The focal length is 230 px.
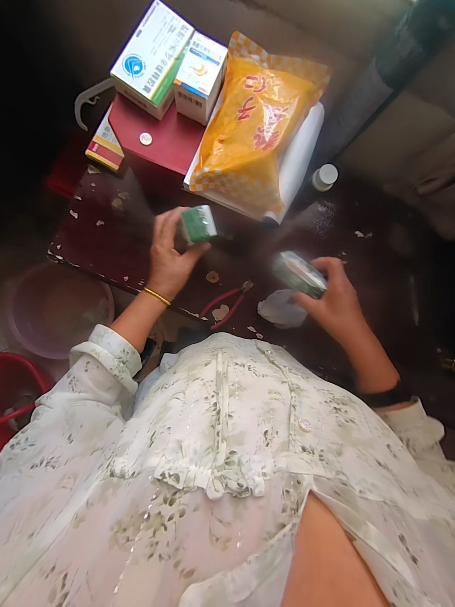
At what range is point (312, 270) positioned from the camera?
0.393 metres

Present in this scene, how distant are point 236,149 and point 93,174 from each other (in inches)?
13.00

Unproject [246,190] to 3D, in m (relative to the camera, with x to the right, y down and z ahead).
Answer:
(0.029, -0.170, 0.345)

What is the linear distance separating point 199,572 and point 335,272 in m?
0.356

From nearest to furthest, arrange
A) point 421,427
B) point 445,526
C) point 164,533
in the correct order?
1. point 164,533
2. point 445,526
3. point 421,427

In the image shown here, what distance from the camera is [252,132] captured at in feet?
1.074

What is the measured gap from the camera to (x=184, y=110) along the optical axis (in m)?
0.354

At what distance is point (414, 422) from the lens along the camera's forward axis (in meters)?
0.307

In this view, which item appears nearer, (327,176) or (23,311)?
(327,176)

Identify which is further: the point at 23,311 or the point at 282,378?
the point at 23,311

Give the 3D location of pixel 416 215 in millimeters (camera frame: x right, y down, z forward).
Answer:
(456, -213, 552)

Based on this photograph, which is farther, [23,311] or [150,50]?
[23,311]

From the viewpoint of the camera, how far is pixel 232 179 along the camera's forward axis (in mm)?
335

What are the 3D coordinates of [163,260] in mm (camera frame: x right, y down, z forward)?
(-97, -66, 346)

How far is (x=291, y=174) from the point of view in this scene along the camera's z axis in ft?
1.208

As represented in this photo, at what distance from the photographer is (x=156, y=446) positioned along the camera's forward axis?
17.6 cm

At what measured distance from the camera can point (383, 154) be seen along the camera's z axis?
516 mm

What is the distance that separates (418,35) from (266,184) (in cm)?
23.3

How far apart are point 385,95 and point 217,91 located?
0.252 metres

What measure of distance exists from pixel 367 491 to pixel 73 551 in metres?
0.207

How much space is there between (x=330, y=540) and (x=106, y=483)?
0.515 feet

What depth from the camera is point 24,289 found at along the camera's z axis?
1053 millimetres

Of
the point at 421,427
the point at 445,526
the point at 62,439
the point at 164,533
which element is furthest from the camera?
the point at 421,427
